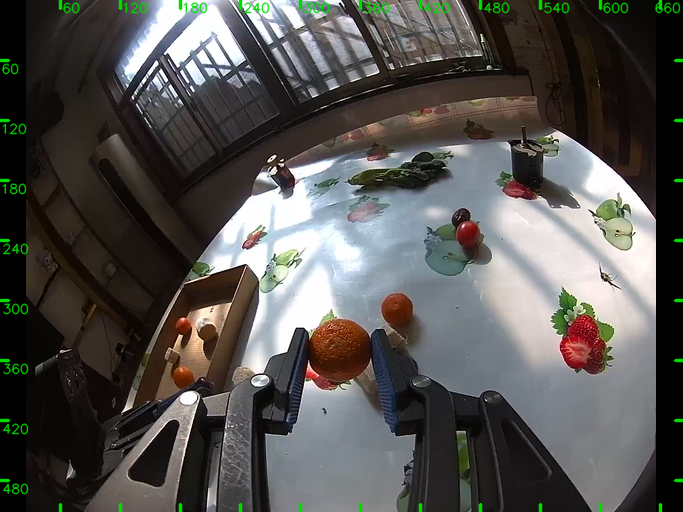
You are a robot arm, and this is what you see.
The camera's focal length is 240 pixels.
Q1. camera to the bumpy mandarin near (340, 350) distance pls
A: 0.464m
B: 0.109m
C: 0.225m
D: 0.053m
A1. B

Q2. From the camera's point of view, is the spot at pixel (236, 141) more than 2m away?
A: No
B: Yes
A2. A

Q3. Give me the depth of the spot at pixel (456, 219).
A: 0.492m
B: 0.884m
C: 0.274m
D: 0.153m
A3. C

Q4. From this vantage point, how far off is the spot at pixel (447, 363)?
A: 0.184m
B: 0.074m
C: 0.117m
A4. A

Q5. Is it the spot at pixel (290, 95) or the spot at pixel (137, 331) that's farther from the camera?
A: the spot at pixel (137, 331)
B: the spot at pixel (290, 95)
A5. A

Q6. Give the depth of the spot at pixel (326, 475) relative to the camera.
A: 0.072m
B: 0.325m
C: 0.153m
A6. C

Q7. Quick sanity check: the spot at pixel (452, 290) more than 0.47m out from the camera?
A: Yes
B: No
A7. B

